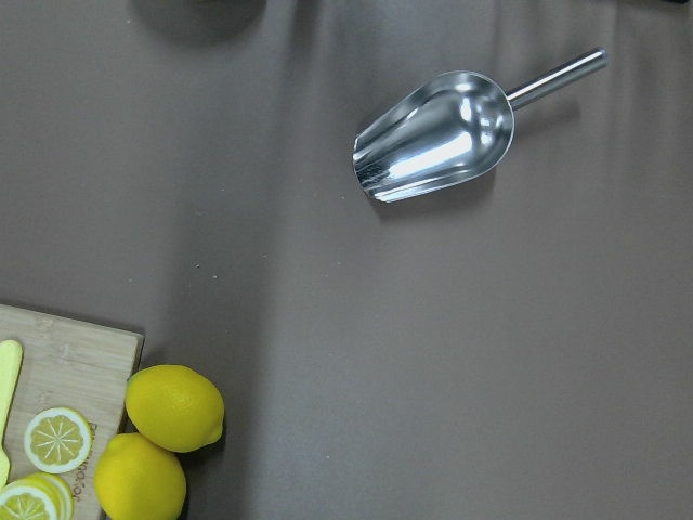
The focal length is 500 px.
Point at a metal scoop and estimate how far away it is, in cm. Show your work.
Position in the image: (446, 134)
Edges: (454, 71), (504, 153)
Size in pixels = √((504 - 454)² + (153 - 71)²) = 96 px
Physical size ≈ 8.7 cm
Depth = focal length × physical size / size in pixels = 500 × 8.7 / 96 = 45.3 cm
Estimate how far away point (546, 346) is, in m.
0.48
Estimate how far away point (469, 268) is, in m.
0.48
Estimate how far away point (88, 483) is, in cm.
45.0
